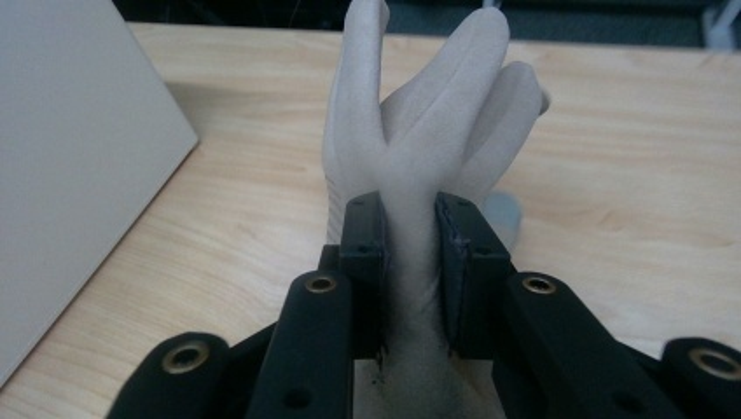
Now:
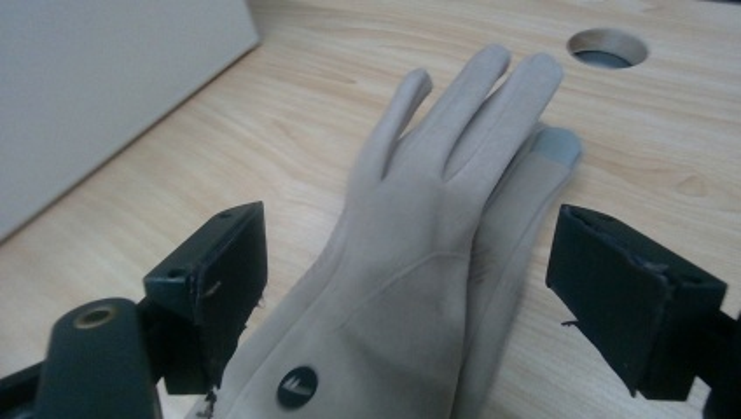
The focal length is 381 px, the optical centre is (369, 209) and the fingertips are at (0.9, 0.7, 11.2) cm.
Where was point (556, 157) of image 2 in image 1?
[503, 223]
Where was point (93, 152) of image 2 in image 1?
[55, 300]
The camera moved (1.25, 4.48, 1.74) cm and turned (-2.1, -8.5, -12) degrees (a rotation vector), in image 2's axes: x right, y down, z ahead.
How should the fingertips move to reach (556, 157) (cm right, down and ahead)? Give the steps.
Same point in image 1: (503, 223)
Lens distortion: small
Without the rotation = (503, 223) rotated by (2.1, 8.5, 12) degrees = (565, 245)
Disparity in y = 245 - 157 = 88 px
Pixels from centre = 245 - 209 = 36 px
Depth = (focal length * move down - pixels from centre * move ahead) / disparity = (381 * 4.48 - 36 * 1.74) / 88 = (1706.88 - 62.64) / 88 = 1644.24 / 88 = 18.7 cm
Right of the camera = (x - centre x) * depth / focal length = (556 - 369) * 18.7 / 381 = 9.2 cm
Down from the camera = (y - centre y) * depth / focal length = (157 - 209) * 18.7 / 381 = -2.6 cm
From the fingertips = (right, down, depth) - fingertips = (9.2, -2.6, 18.7) - (0.9, 0.7, 11.2) = (8.3, -3.3, 7.5) cm
Would closing now pinch that exact spot? no
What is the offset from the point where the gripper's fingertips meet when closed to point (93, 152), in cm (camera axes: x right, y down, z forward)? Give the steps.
Same point in image 1: (55, 300)
Lens distortion: small
Without the rotation = (55, 300) rotated by (2.1, 8.5, 12) degrees = (132, 223)
Disparity in y = 223 - 152 = 71 px
Pixels from centre = 223 - 209 = 14 px
Depth = (focal length * move down - pixels from centre * move ahead) / disparity = (381 * 4.48 - 14 * 1.74) / 71 = (1706.88 - 24.36) / 71 = 1682.52 / 71 = 23.7 cm
Right of the camera ~ -17.4 cm
Down from the camera ~ -3.6 cm
From the fingertips = (right, down, depth) - fingertips = (-17.4, -3.6, 23.7) - (0.9, 0.7, 11.2) = (-18.3, -4.3, 12.5) cm
Would closing now pinch that exact spot? no
